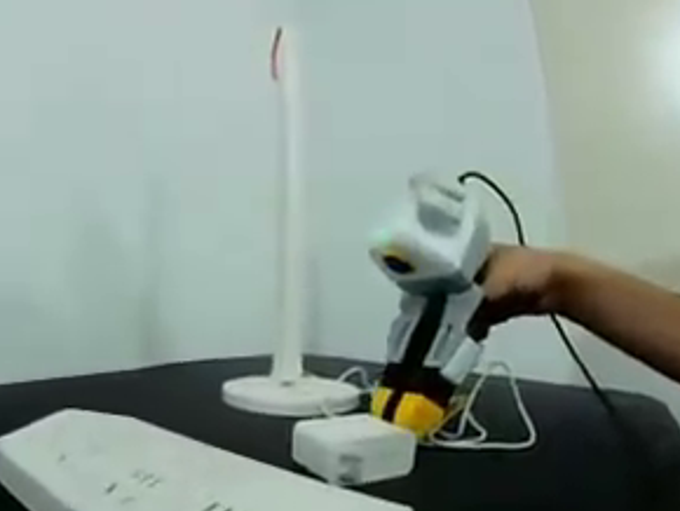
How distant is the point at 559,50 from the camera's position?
73.5cm

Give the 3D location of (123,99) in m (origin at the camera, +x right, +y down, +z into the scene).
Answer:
(-0.305, -0.241, 0.660)

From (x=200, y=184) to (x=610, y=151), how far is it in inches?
26.31

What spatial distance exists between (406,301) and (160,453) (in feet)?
0.828

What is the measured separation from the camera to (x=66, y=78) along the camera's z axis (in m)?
0.580

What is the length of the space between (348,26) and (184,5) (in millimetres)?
346

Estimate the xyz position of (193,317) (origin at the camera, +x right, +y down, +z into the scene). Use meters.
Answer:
(-0.233, 0.098, 0.762)

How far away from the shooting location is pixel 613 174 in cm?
69.1

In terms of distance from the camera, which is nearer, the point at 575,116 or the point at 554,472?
the point at 554,472

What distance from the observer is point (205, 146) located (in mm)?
800

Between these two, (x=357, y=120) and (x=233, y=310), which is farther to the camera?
(x=357, y=120)

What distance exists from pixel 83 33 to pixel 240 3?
0.381 m

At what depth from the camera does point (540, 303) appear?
0.376 metres

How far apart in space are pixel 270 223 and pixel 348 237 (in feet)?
0.489

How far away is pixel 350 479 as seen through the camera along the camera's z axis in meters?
0.273

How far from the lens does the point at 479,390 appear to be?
1.984 feet

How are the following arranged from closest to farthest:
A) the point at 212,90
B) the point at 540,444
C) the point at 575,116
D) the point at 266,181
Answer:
the point at 540,444 → the point at 575,116 → the point at 212,90 → the point at 266,181

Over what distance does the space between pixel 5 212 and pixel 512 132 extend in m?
0.760

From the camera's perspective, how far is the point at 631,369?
650 mm

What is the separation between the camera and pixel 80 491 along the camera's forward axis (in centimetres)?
16.6

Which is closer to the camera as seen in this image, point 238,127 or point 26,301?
point 26,301

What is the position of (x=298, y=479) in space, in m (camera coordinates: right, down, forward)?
(-0.014, 0.087, 0.180)

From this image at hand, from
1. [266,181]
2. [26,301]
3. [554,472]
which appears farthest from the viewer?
[266,181]
